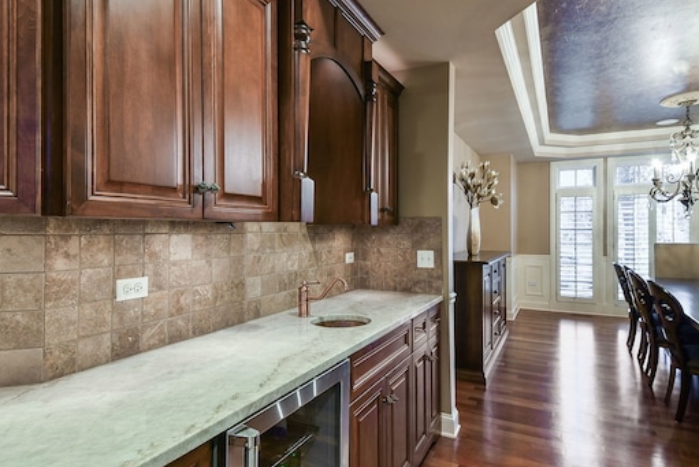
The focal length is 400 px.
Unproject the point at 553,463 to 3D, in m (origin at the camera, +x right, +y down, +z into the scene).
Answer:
(1.25, 1.40, 2.43)

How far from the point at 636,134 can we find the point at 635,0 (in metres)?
4.15

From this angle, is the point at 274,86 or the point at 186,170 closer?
the point at 186,170

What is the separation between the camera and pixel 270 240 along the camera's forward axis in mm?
2170

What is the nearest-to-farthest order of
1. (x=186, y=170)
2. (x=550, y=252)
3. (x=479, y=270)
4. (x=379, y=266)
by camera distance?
1. (x=186, y=170)
2. (x=379, y=266)
3. (x=479, y=270)
4. (x=550, y=252)

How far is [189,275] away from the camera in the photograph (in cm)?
169

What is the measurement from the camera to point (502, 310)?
495 centimetres

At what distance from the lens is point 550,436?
274 cm

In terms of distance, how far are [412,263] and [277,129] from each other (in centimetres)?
156

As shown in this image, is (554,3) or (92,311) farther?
(554,3)

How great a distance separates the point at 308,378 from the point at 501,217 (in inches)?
231

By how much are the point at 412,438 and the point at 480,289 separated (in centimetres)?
188

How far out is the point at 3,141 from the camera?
940 mm

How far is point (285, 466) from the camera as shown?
148cm

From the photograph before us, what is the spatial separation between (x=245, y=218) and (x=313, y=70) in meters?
1.10

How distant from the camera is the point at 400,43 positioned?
2550 mm

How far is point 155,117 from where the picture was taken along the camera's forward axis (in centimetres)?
119

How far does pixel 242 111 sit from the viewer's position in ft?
4.88

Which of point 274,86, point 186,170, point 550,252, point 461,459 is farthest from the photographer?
point 550,252

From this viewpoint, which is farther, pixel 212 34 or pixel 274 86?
pixel 274 86

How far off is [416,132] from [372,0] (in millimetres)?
1029

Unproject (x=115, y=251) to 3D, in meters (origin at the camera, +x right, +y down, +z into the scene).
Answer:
(-0.81, 0.06, 1.42)

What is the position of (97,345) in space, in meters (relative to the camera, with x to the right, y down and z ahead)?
(-0.83, 0.37, 1.36)
